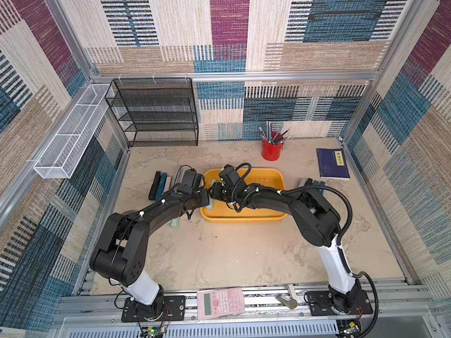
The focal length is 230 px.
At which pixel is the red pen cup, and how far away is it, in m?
(270, 151), 1.115 m
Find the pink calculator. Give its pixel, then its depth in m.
(216, 302), 0.751 m
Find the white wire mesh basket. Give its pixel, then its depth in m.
(57, 160), 0.711 m
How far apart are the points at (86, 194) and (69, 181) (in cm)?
11.0
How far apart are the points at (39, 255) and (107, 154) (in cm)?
51.6
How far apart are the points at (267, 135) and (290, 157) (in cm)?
17.8
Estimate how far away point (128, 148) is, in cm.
124.0
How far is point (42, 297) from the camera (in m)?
0.700
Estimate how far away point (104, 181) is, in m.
1.059
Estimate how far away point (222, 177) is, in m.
0.801
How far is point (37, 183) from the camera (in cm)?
68.5
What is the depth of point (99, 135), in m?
1.021
